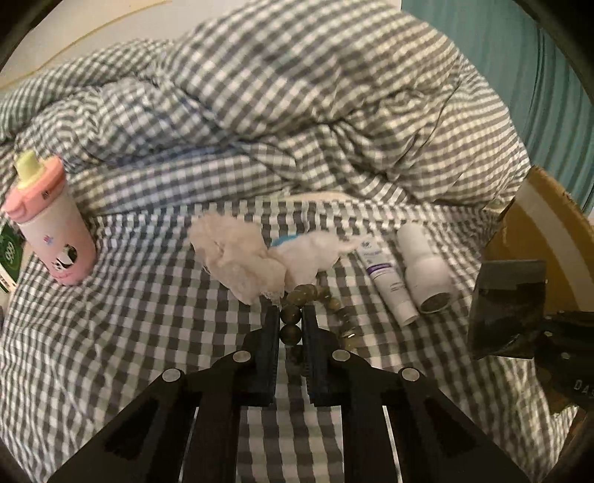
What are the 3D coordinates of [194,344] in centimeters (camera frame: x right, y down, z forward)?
(-7.1, 6.9, 15.5)

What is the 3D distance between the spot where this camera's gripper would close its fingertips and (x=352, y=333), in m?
0.069

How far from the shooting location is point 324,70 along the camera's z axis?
0.187 metres

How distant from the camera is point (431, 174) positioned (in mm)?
258

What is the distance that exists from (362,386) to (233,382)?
0.140 ft

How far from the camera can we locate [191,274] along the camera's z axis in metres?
0.199

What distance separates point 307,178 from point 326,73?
0.463 ft

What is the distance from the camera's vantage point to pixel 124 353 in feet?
0.446

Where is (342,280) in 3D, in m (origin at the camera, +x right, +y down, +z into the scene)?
(0.050, 0.024, 0.206)

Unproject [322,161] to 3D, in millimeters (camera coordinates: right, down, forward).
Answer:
(45, -123, 284)

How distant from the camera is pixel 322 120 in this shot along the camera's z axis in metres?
0.242

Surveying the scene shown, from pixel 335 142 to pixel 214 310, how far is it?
243mm

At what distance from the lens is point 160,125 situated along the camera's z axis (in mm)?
186

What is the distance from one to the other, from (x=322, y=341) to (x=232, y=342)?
0.095m

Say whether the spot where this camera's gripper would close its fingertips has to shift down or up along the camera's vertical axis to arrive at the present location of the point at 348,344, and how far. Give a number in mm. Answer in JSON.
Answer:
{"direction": "down", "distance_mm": 34}

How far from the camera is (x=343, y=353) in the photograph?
80 millimetres

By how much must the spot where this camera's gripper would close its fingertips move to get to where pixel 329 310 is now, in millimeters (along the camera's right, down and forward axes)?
(34, 11, 53)

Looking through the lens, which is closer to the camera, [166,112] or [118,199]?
[166,112]

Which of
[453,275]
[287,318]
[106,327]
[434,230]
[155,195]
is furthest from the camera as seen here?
[434,230]

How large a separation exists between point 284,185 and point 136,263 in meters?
0.205

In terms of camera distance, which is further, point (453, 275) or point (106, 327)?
point (453, 275)

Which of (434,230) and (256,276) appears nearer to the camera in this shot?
(256,276)

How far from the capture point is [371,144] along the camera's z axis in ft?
0.859

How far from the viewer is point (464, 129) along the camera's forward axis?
8.56 inches

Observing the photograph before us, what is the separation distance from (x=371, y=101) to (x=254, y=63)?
14.4 centimetres

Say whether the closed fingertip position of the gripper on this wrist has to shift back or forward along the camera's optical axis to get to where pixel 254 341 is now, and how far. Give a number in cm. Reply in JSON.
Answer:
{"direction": "back", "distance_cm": 3.6}

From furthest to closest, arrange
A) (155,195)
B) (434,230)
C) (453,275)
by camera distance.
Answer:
1. (434,230)
2. (155,195)
3. (453,275)
